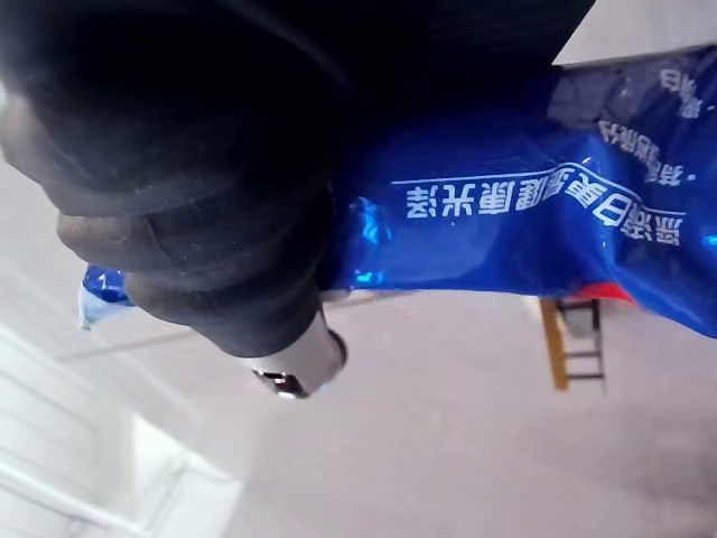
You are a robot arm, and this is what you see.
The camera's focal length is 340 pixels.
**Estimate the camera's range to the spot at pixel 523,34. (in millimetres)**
62 mm

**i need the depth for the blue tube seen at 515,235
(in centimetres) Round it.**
9 cm

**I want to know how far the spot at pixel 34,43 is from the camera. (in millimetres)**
38 mm

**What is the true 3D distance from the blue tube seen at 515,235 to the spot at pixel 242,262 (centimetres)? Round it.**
7 cm

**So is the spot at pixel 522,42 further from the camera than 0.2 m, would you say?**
no

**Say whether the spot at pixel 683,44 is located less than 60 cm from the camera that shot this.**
yes

